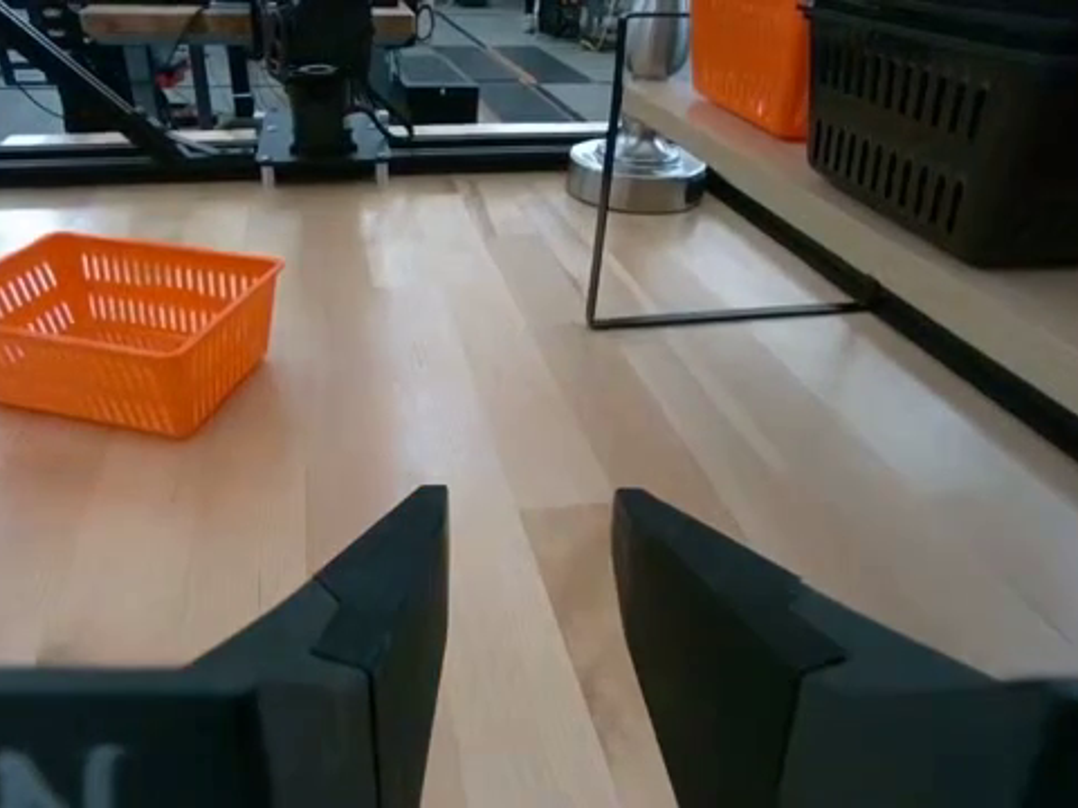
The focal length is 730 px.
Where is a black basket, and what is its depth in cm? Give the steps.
Position in the image: (1000, 144)
Edge pixels: (971, 261), (1004, 48)
Span in pixels = sqrt((1004 - 971)**2 + (261 - 48)**2) = 216 px
Actual span ~ 5.3 cm
Depth = focal length * actual span / span in pixels = 730 * 5.3 / 216 = 17.9 cm
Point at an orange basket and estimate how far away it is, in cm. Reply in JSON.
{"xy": [153, 333], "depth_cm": 44.2}
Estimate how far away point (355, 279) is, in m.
0.534
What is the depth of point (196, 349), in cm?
34.7
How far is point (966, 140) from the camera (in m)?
0.187
